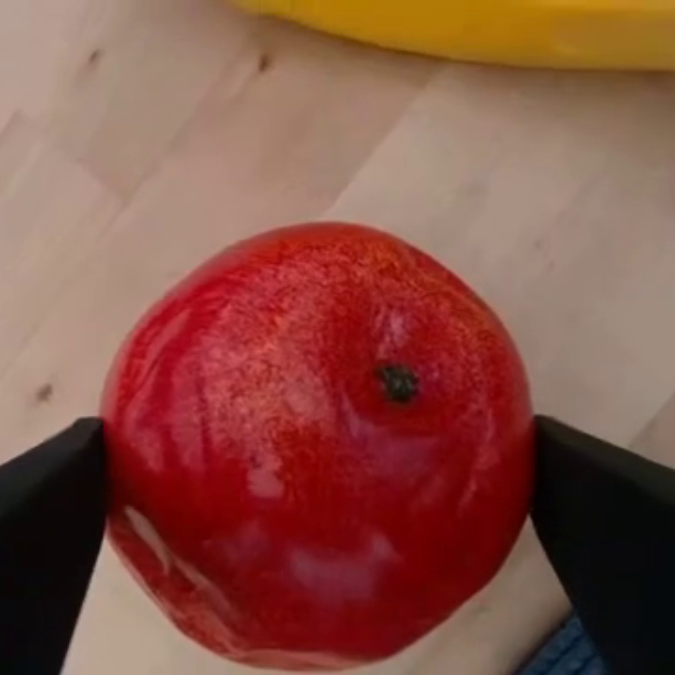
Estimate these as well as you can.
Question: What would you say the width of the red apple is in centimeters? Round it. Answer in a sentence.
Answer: My estimate is 7 cm.

